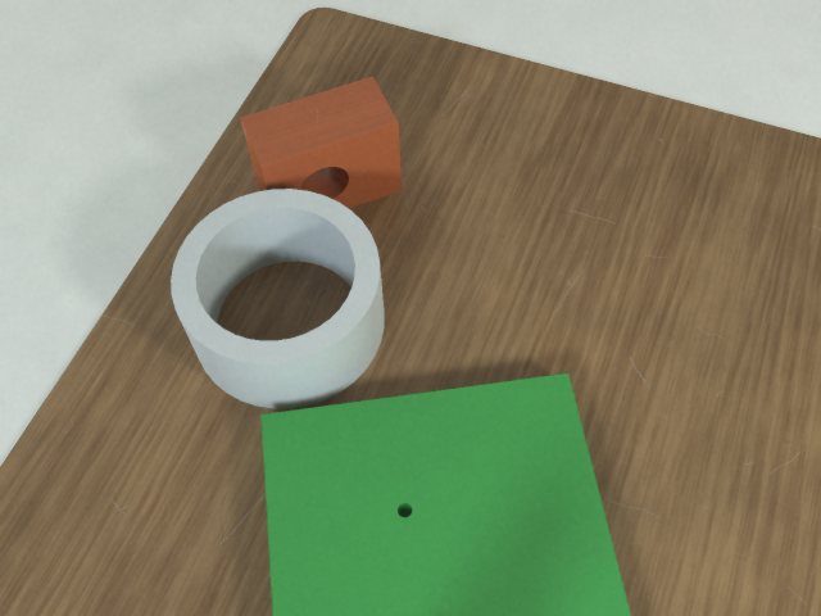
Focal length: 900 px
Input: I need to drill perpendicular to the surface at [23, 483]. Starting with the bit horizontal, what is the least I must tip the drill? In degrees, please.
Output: 90 degrees
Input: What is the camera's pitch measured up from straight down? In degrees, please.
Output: 31 degrees
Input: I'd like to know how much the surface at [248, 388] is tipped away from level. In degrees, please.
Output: 90 degrees
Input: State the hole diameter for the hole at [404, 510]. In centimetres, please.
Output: 0.7 cm
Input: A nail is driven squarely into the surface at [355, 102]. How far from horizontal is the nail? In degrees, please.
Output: 90 degrees
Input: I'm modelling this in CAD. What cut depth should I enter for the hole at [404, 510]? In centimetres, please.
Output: 1.1 cm
